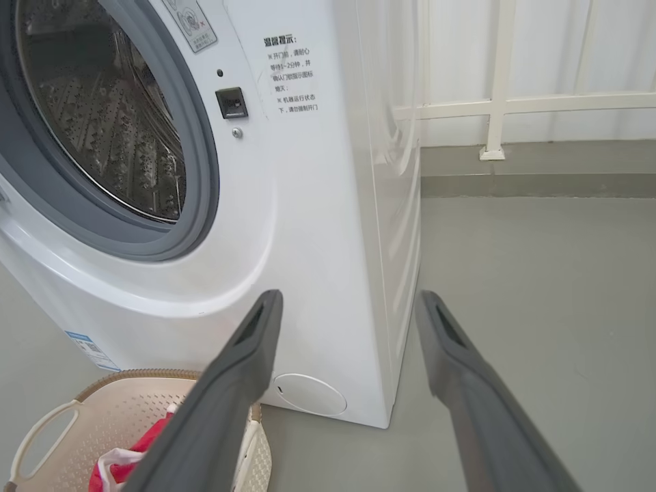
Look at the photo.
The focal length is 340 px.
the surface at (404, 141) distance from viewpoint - 43.8 centimetres
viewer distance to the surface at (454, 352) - 7.7 centimetres
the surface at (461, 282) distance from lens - 69.3 centimetres
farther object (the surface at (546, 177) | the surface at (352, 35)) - The surface at (546, 177)
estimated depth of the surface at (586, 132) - 97.9 centimetres
